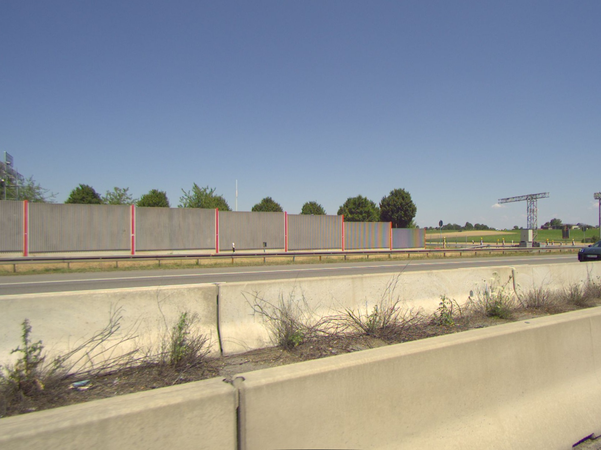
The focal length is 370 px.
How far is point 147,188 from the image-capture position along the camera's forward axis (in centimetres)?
7524

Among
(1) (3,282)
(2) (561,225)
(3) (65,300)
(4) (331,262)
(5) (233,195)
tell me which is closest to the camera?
(3) (65,300)

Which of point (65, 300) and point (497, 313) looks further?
point (65, 300)

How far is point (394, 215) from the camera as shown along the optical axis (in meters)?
68.7

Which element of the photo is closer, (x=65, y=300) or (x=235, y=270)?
(x=65, y=300)

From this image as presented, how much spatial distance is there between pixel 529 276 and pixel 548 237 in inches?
2281

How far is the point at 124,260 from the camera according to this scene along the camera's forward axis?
902 inches

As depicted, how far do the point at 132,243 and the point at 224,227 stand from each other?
6.65 metres

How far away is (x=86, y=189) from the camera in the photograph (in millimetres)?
68754

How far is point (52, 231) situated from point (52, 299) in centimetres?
1903

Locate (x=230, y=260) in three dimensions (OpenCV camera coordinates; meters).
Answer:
(-4.07, 2.00, 21.73)

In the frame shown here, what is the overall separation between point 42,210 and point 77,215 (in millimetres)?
1874

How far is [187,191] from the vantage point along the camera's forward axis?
5509cm

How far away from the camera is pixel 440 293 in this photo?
630 centimetres

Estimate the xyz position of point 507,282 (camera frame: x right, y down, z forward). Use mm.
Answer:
(4196, 1130, 7263)

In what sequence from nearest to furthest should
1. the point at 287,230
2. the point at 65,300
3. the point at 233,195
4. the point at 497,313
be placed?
the point at 497,313
the point at 65,300
the point at 287,230
the point at 233,195

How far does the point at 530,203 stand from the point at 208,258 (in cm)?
3946

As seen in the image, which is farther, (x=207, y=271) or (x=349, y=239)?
(x=349, y=239)

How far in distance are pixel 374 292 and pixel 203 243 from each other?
82.4ft

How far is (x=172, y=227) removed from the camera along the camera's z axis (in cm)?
2814

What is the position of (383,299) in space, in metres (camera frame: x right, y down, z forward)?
(1.29, 1.11, 5.66)

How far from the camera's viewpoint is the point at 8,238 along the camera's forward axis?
23747 mm

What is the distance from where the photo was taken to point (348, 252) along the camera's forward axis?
3112 cm
